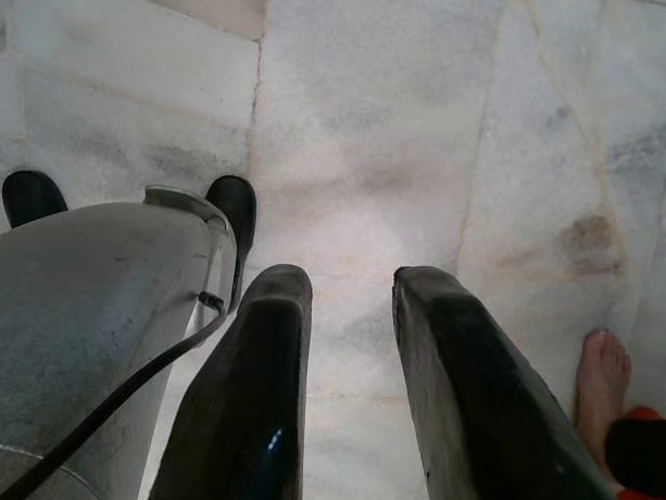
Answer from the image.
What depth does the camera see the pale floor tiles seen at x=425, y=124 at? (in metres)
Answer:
roughly 0.616m
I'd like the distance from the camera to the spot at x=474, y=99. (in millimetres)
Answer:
roughly 618mm
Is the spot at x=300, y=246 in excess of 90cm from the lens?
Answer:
no
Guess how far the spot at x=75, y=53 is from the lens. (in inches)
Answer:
roughly 21.7in
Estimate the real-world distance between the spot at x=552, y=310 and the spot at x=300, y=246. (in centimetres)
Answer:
roughly 41.5cm
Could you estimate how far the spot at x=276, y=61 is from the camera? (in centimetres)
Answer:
roughly 57.8cm
